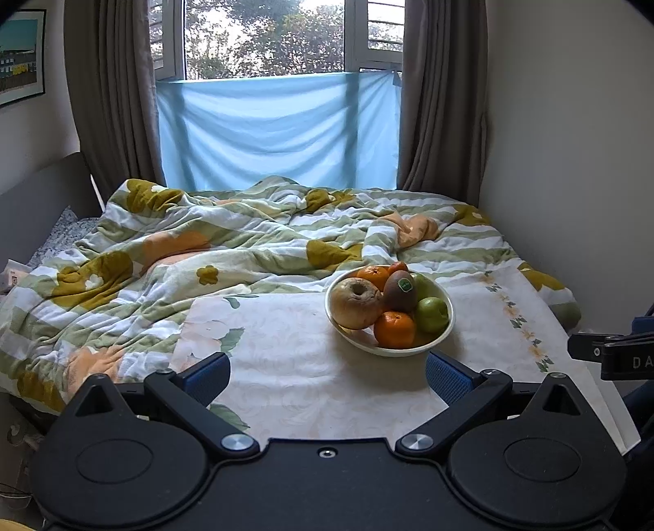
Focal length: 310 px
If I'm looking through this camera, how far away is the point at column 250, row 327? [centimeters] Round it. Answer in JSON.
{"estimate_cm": 45}
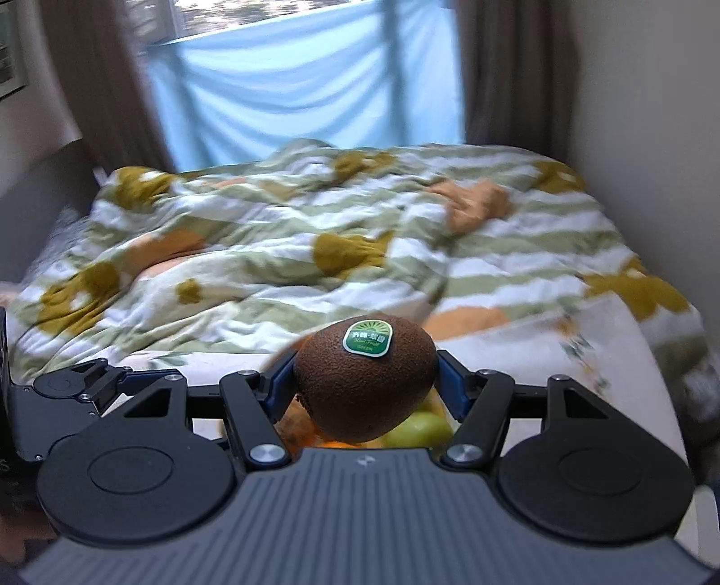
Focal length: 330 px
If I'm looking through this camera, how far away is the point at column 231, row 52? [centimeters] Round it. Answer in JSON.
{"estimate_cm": 108}
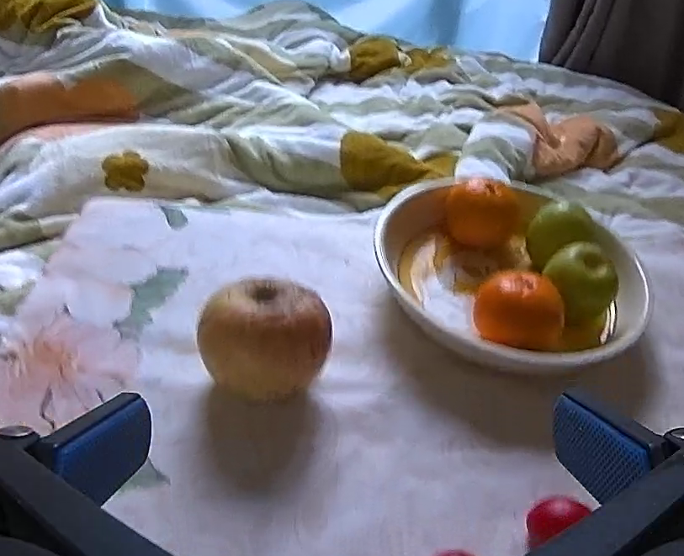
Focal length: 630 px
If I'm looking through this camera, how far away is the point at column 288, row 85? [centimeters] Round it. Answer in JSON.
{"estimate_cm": 111}
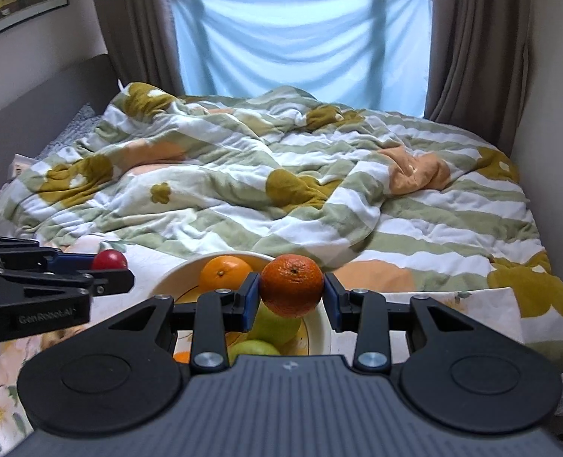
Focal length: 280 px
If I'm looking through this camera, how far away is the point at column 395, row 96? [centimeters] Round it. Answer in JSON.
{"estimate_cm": 118}
